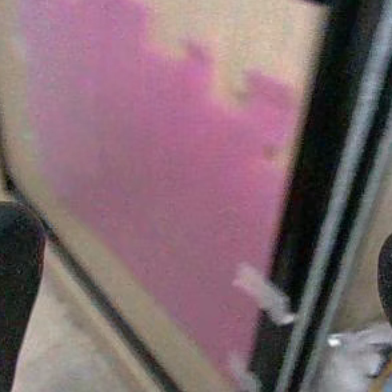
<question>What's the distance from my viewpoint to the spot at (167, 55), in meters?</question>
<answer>0.509 meters</answer>
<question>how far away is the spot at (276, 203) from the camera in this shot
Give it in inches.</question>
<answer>17.7 inches</answer>
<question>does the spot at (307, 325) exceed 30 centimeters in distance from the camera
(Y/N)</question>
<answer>Y</answer>
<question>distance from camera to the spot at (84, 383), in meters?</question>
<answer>0.925 meters</answer>
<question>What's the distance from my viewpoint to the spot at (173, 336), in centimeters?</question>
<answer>71.2 centimeters</answer>
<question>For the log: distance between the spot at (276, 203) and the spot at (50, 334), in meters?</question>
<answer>0.693 meters</answer>
